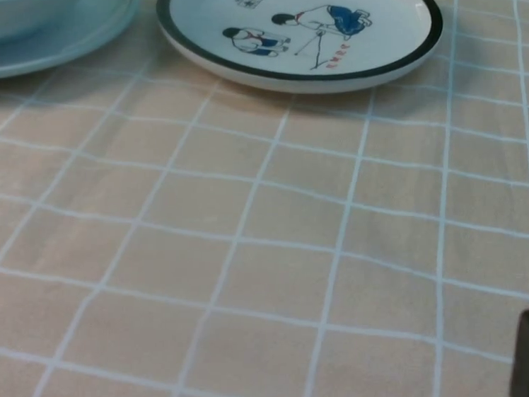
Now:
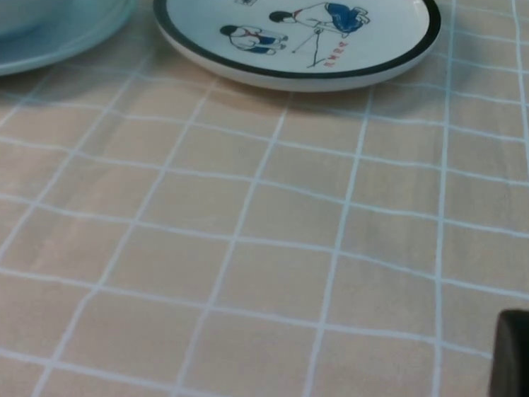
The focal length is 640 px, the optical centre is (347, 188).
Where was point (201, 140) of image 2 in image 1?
[204, 141]
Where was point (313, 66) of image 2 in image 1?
[316, 68]
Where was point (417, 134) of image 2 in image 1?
[419, 136]
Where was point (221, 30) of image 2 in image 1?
[224, 33]
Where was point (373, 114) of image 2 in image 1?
[375, 115]
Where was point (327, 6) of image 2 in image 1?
[330, 9]
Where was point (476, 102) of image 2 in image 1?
[477, 103]
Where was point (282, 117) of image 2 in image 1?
[284, 118]
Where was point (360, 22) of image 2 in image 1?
[362, 24]
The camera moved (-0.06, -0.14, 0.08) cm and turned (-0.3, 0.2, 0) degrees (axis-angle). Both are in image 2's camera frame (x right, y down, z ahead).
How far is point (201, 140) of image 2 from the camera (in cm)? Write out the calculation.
Same point in image 1: (204, 141)
Lens distortion: small
Corrected for the turn = (204, 141) rotated by (0.3, -0.2, 0) degrees = (202, 138)
Shift in y = 138 - 140 = -2 px, too small to triangulate
Depth by eye ≈ 35.7 cm
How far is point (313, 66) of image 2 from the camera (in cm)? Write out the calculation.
Same point in image 1: (316, 68)
Lens distortion: small
Corrected for the turn = (316, 68) rotated by (0.3, -0.2, 0) degrees = (314, 65)
Shift in x = 314 - 313 = 1 px, too small to triangulate
Depth by eye ≈ 41.7 cm
